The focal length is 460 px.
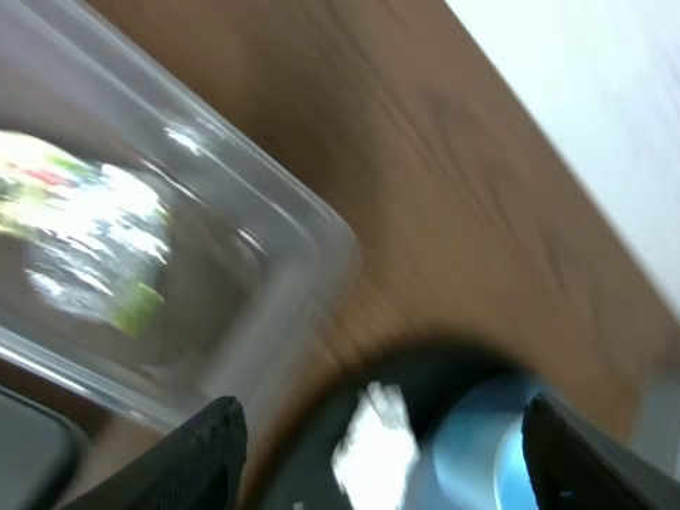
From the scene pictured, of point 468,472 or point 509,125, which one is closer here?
point 468,472

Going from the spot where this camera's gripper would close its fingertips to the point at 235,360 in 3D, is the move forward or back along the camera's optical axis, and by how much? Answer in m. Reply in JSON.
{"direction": "forward", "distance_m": 0.220}

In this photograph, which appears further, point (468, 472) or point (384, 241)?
point (384, 241)

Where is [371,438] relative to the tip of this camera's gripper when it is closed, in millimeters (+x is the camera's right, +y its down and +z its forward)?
(16, 104, 248)

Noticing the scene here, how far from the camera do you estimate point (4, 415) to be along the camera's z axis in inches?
10.17

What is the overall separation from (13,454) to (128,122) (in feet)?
0.644

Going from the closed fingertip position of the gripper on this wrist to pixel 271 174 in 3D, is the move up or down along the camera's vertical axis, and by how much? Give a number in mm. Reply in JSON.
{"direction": "up", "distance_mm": 76}

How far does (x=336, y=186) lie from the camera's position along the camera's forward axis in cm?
36.9

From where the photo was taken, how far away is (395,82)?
411 mm

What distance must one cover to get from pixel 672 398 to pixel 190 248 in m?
0.556

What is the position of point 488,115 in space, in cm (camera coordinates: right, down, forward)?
(15.3, -14.4, 46.1)

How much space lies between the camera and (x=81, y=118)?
29.2 centimetres

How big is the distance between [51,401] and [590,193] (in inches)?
21.30

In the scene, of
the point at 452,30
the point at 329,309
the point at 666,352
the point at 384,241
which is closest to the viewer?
the point at 329,309

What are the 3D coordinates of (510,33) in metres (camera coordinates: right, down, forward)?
(0.168, -0.218, 0.435)

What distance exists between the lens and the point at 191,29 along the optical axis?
1.090ft

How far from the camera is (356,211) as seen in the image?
37.4 centimetres

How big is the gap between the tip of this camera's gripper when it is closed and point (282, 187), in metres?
0.175

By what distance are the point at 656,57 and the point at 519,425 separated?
0.332 metres

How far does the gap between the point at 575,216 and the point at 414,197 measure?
23.3 cm

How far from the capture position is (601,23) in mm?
377

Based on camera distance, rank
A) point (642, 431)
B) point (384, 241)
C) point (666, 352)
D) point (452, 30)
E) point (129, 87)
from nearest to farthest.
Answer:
point (129, 87) < point (384, 241) < point (452, 30) < point (642, 431) < point (666, 352)

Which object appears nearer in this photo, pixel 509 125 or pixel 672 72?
pixel 672 72

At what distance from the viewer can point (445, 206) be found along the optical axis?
41.9cm

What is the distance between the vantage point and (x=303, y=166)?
1.175 ft

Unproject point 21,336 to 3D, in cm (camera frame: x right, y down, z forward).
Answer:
(-17.1, 4.4, 26.5)

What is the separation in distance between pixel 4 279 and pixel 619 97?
0.498 meters
